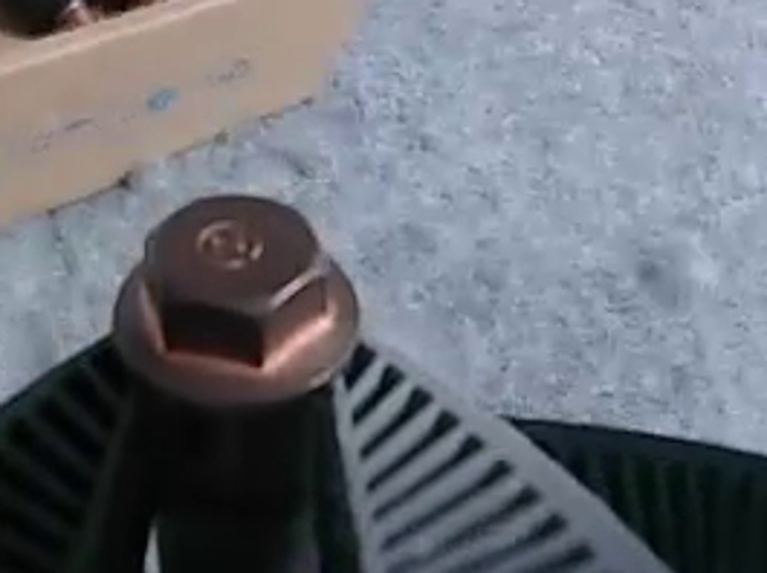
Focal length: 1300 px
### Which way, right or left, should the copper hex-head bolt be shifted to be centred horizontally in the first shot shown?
Right.

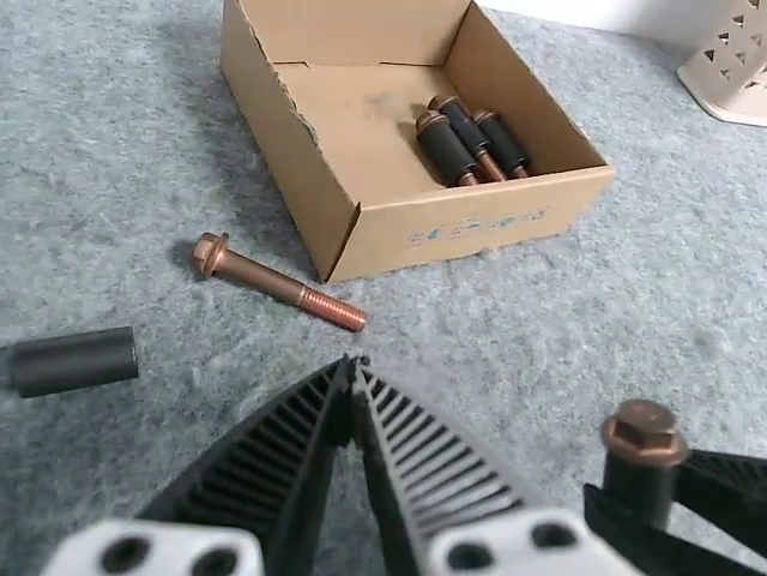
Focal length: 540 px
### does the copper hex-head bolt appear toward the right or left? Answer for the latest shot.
Right.

